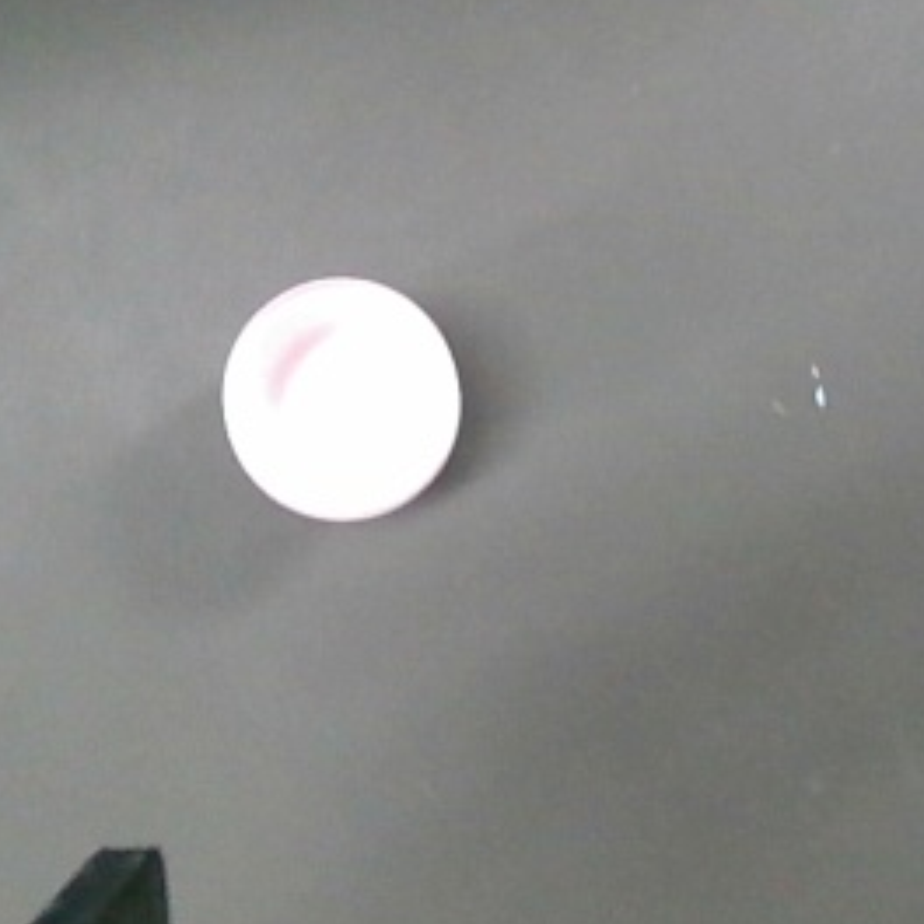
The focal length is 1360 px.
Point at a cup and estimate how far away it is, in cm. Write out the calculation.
Location: (337, 400)
Endpoints: (341, 278), (341, 523)
Apparent size = 523 − 278 = 245 px
True size ≈ 8.2 cm
Distance = focal length × true size ÷ apparent size = 1360 × 8.2 ÷ 245 = 45.5 cm
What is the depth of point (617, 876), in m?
0.563
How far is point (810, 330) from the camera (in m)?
0.576
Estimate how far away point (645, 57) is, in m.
0.553
